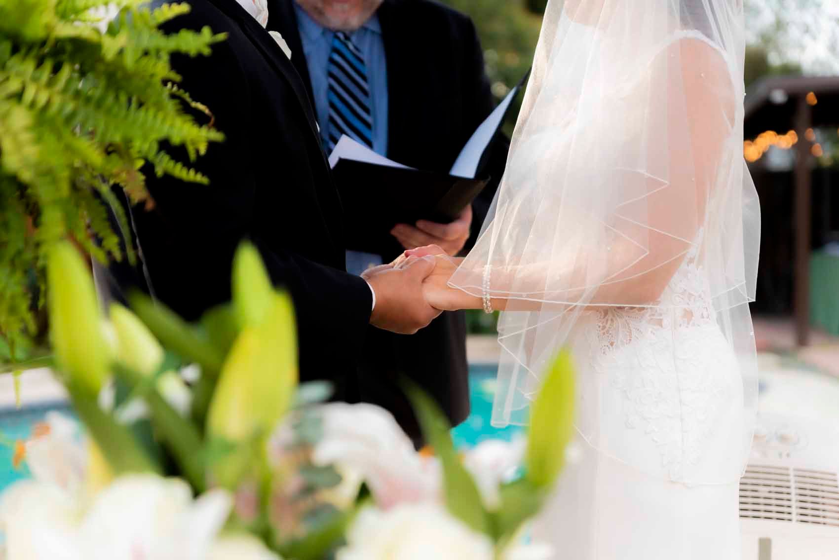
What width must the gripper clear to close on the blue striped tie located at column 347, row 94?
about 0.08 m
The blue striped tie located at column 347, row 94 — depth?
about 2.27 m
